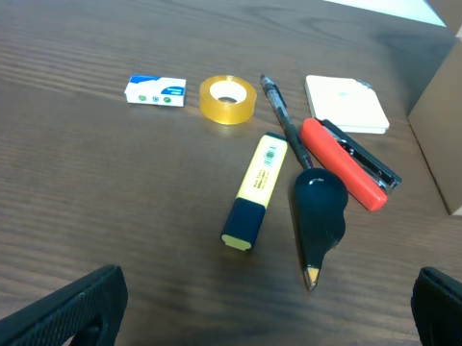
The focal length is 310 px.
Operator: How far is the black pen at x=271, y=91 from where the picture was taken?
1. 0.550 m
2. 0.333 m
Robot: 2.
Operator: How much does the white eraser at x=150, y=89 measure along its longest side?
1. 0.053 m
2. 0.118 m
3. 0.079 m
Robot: 1.
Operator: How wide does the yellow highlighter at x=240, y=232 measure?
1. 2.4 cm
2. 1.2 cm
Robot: 1.
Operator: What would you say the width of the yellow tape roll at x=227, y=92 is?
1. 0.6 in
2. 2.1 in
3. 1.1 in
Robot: 2.
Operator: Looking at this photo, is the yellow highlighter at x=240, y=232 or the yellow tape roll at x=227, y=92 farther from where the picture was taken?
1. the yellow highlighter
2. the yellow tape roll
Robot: 2.
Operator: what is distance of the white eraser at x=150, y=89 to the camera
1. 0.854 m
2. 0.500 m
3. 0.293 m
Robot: 3.
